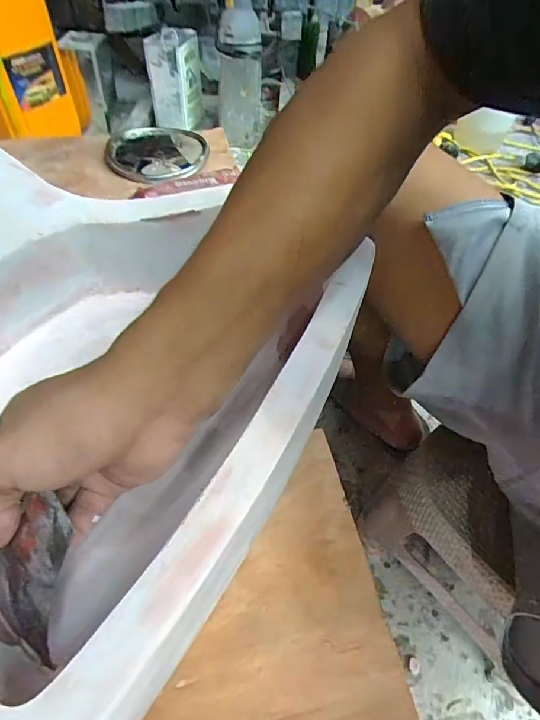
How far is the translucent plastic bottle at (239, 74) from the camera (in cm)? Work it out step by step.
Edges: (237, 0), (241, 147)
True size ≈ 42.5 cm
Size in pixels = √((241 − 237)² + (147 − 0)²) = 147 px
Focal length ≈ 420 px
Distance = focal length × true size / size in pixels = 420 × 42.5 / 147 = 121.4 cm
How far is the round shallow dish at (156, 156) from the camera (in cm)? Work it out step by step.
Edges: (104, 155), (208, 155)
True size ≈ 16.2 cm
Size in pixels = 208 − 104 = 104 px
Distance = focal length × true size / size in pixels = 420 × 16.2 / 104 = 65.4 cm
